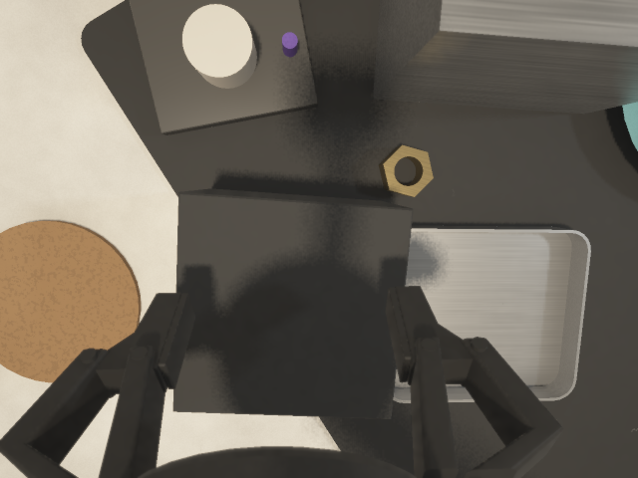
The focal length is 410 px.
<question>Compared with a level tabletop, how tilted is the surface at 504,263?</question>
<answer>0 degrees</answer>
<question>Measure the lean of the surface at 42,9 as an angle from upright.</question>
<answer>90 degrees</answer>
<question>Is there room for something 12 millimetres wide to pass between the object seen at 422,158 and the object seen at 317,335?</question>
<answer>no</answer>
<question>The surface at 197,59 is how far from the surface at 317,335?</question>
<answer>140 millimetres</answer>
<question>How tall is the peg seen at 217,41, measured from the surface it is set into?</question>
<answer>24 millimetres</answer>
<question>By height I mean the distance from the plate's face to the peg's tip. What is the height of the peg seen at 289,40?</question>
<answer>14 millimetres</answer>
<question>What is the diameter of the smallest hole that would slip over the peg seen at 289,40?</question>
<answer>8 millimetres</answer>
